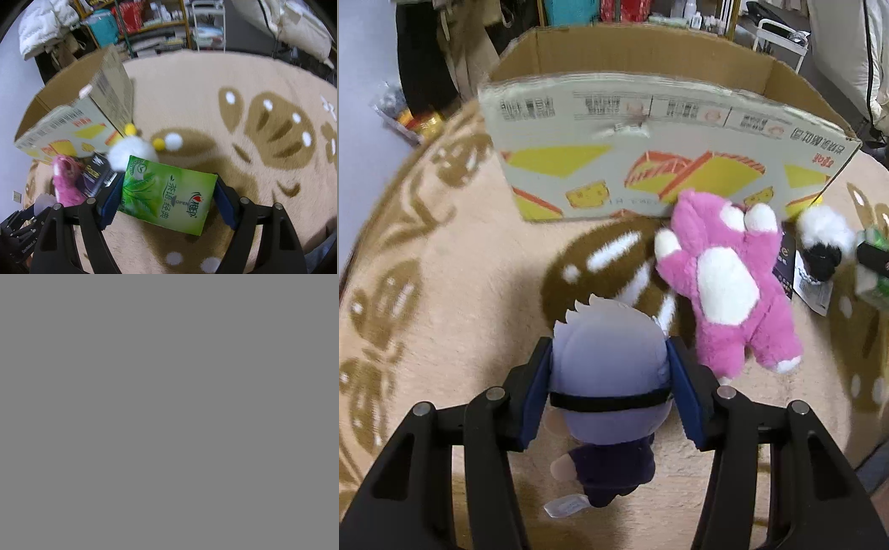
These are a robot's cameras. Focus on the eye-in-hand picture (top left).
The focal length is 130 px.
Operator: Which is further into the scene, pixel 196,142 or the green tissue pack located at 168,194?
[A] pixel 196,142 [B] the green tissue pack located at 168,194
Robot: A
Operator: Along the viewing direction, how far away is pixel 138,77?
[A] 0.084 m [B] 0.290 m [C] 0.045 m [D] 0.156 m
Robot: B
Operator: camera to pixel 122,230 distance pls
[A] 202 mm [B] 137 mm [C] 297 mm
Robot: B
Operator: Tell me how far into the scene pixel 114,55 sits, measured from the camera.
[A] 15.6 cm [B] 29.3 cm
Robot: A
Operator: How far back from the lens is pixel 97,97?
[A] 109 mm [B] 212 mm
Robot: A
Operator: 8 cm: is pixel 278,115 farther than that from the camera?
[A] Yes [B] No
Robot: A
